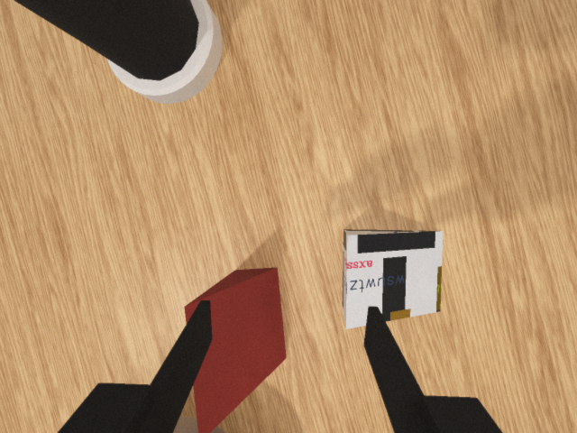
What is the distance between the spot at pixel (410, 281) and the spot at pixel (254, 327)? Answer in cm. 11
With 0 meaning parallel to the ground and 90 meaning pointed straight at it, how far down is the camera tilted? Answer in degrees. 81
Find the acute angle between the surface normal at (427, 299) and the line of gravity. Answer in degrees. 29
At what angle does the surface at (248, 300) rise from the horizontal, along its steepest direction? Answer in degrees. 66
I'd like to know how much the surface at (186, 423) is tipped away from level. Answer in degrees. 70
